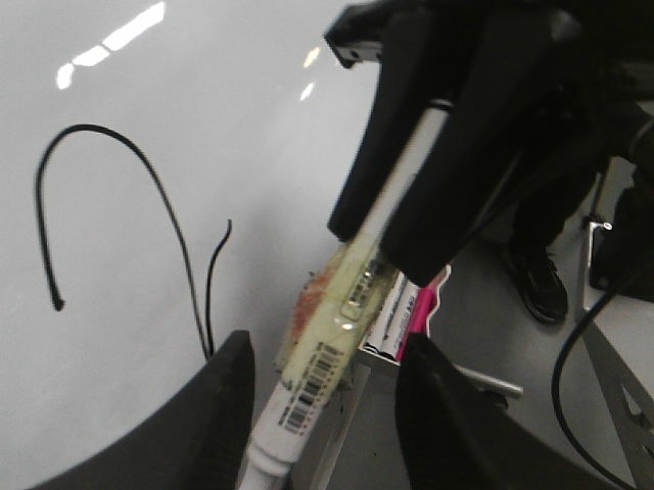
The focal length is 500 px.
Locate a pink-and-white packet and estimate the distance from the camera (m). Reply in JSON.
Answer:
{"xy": [414, 317], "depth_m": 0.502}

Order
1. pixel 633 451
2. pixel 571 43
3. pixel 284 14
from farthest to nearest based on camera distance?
pixel 633 451 → pixel 284 14 → pixel 571 43

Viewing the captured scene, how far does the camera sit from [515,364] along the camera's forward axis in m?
1.222

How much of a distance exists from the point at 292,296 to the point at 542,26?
0.595 feet

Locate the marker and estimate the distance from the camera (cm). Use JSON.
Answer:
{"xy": [327, 338], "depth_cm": 15.2}

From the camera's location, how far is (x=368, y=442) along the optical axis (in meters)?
1.072

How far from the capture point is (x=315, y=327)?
0.503 ft

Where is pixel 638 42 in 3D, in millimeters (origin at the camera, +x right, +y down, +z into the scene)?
(84, -49, 137)

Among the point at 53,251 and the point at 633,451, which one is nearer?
the point at 53,251

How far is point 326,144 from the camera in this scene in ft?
1.063

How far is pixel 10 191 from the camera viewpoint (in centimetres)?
17.0

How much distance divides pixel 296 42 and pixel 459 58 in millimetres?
174

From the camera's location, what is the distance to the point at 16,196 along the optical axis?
0.171 meters

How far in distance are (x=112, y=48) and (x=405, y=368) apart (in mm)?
184

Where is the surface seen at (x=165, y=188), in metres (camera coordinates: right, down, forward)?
(-0.070, -0.016, 0.218)

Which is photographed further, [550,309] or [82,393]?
[550,309]

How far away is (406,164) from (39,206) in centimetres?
13.0

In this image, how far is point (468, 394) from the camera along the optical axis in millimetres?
86

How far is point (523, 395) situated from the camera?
3.847ft
